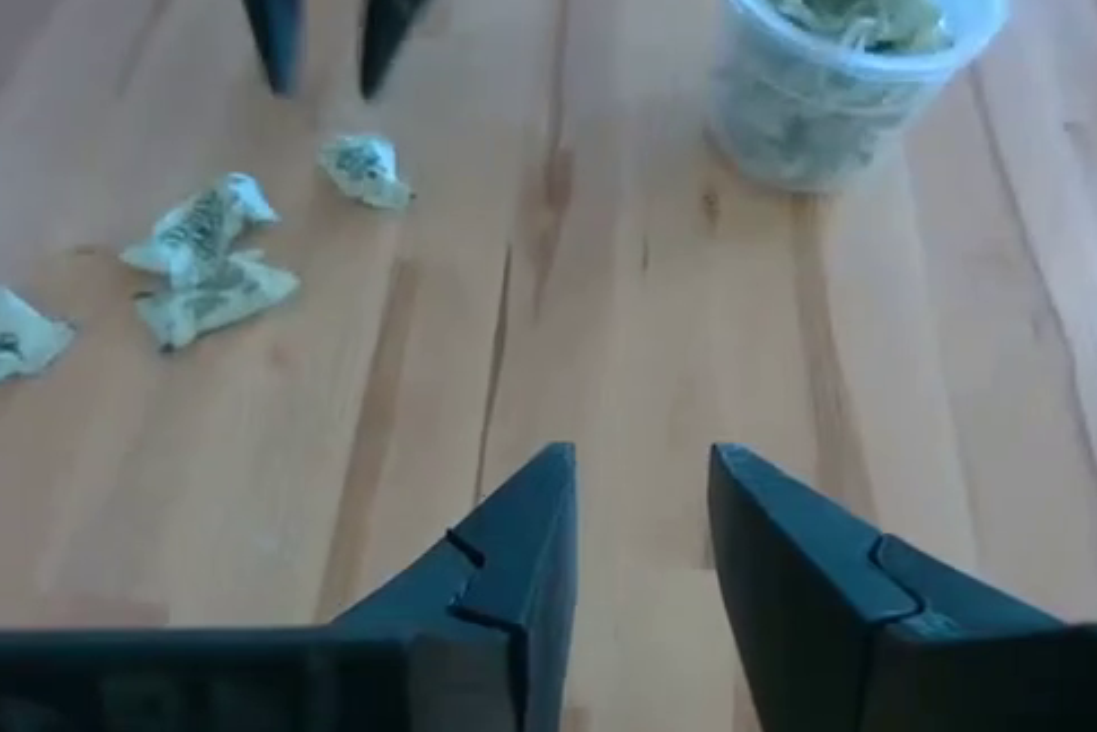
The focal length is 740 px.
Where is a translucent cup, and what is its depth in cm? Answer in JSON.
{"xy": [822, 100], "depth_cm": 26.5}
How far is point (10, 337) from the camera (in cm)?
25.0
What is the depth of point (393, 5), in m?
0.268
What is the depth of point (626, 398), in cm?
26.8
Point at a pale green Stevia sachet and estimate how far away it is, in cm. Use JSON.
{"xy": [244, 285], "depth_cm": 26.2}
